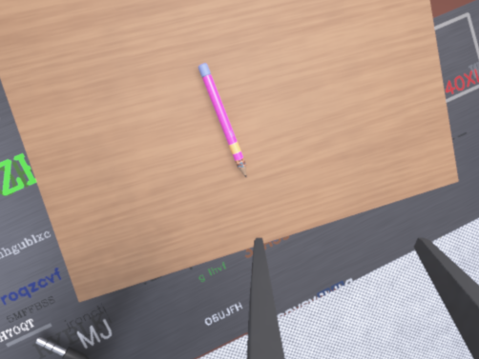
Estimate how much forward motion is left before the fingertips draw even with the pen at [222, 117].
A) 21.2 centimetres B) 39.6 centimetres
A)

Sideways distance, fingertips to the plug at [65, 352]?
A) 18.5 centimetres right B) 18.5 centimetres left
B)

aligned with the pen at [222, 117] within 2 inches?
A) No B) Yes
A)

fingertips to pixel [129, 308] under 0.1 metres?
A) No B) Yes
A)

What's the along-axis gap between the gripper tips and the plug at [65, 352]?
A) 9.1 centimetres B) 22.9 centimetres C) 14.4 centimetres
A)

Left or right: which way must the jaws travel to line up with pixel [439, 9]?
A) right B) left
A)

